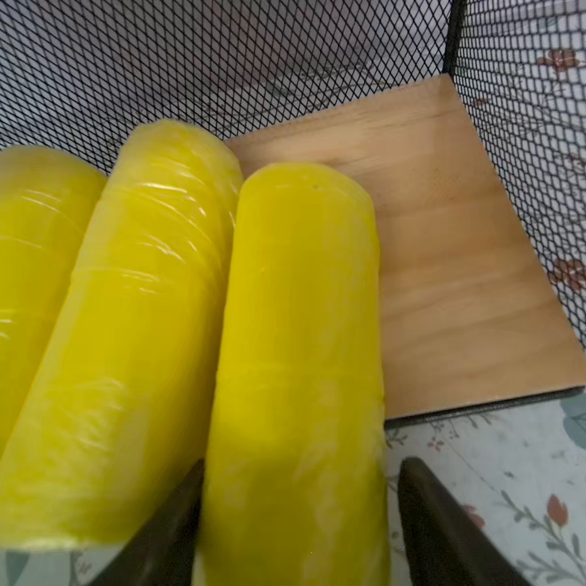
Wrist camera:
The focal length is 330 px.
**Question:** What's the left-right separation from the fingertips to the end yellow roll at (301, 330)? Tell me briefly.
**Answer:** About 0.004m to the left, I think.

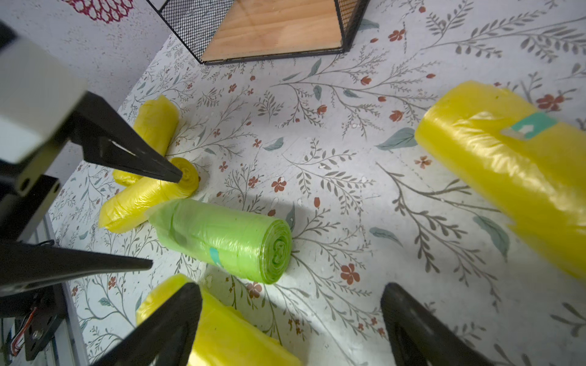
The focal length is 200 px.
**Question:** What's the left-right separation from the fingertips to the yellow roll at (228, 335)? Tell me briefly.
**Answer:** About 0.044m to the left, I think.

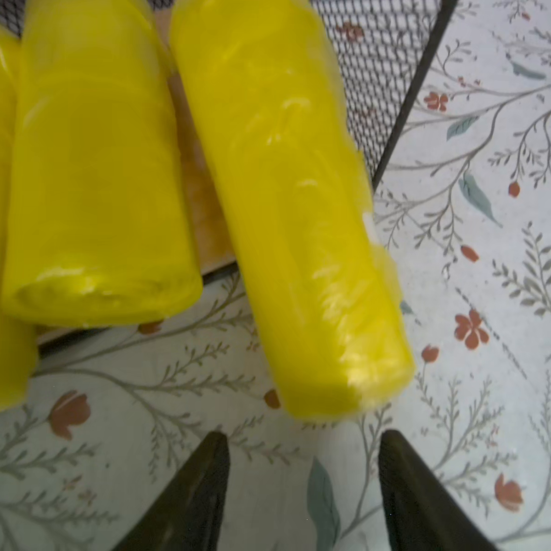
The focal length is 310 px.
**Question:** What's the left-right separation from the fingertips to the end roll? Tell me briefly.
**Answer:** About 0.004m to the left, I think.

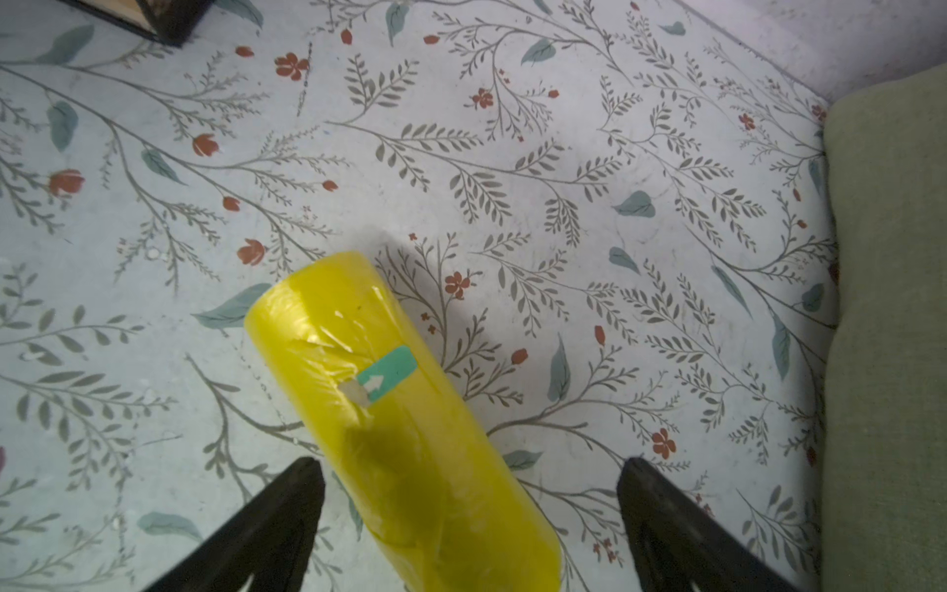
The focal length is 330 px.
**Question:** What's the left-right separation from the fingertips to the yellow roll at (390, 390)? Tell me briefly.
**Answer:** About 0.028m to the left, I think.

